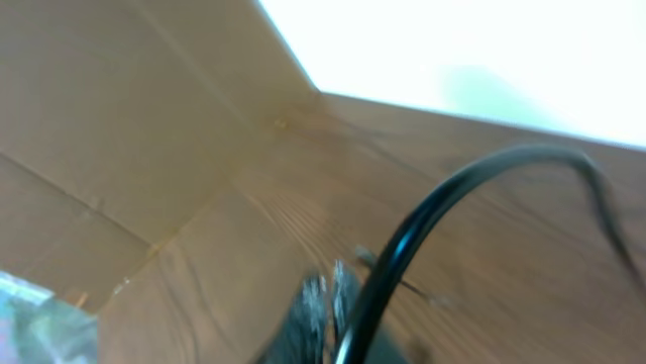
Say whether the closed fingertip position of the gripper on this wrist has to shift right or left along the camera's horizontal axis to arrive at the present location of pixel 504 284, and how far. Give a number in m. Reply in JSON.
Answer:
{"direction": "right", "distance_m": 0.208}

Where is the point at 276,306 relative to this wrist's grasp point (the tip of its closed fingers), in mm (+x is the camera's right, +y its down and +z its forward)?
(-69, 165, 423)

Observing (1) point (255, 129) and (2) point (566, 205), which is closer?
(2) point (566, 205)

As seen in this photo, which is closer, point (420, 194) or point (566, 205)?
point (566, 205)

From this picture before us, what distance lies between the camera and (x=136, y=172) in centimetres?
75.8

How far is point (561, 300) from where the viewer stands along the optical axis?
0.330m

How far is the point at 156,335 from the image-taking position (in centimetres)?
62.8

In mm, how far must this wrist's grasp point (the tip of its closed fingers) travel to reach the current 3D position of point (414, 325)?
346

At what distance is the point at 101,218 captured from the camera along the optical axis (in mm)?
751

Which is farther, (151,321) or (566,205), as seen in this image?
(151,321)

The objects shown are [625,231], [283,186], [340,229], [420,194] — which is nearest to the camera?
[625,231]

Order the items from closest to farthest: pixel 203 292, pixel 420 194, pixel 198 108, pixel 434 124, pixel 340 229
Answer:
1. pixel 420 194
2. pixel 340 229
3. pixel 434 124
4. pixel 203 292
5. pixel 198 108

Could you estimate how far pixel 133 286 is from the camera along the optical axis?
78.1 cm

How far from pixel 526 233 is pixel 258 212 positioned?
48.9cm

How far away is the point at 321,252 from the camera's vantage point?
1.764 ft

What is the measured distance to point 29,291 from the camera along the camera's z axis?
0.727m

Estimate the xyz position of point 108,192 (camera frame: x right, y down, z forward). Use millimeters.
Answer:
(-482, 28, 741)

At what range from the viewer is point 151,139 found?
75.0 centimetres

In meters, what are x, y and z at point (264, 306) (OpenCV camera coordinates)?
(-0.089, 0.205, 0.530)

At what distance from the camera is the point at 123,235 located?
789 millimetres

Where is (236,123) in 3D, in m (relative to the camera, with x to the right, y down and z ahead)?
(-0.215, -0.146, 0.847)

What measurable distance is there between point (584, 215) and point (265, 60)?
2.401ft

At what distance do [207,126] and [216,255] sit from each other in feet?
1.050

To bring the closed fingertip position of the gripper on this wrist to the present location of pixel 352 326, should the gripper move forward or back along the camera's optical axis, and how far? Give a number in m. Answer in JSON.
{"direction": "back", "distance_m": 0.031}

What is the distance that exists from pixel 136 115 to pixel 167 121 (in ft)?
0.206

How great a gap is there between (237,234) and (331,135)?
295mm

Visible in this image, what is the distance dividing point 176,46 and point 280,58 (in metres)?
0.255
